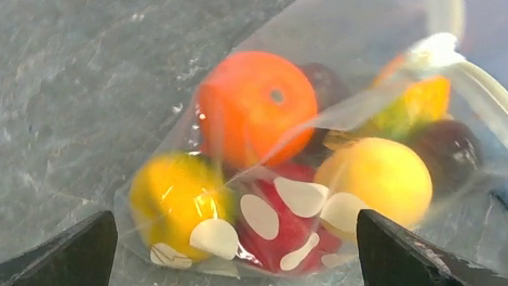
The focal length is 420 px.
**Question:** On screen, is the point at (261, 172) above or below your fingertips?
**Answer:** Above

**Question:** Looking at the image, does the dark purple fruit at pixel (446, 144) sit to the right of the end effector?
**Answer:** Yep

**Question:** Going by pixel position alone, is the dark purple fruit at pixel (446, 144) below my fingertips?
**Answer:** Nope

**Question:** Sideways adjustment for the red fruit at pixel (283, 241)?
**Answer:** Right by 2.6 cm

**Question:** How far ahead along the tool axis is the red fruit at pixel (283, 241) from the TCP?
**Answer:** 3.7 cm

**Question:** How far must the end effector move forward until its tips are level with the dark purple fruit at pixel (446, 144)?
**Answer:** 8.5 cm

